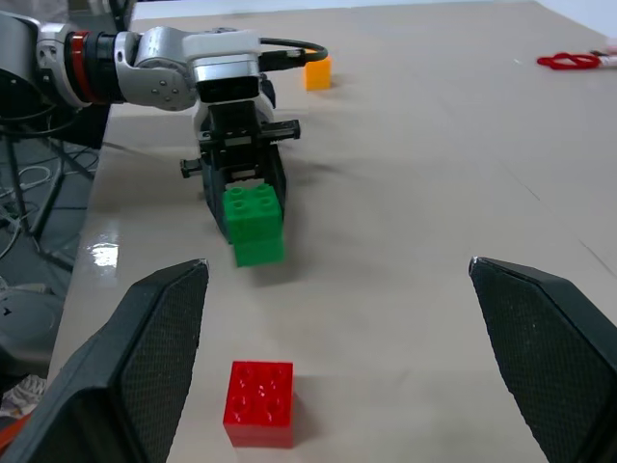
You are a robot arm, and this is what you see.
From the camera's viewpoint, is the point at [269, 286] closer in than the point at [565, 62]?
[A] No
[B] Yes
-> B
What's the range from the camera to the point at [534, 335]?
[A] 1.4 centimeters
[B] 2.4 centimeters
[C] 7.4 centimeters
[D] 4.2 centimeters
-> C
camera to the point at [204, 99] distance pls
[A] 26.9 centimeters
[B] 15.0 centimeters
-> A
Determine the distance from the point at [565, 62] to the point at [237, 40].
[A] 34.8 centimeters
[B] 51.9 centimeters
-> B
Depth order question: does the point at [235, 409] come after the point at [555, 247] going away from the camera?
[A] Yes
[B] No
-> B
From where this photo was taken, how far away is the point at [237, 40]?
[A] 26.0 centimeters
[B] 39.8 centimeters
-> A
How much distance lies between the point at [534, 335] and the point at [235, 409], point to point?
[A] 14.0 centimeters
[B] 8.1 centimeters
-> A
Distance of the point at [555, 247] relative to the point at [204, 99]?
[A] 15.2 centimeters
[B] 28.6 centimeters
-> B
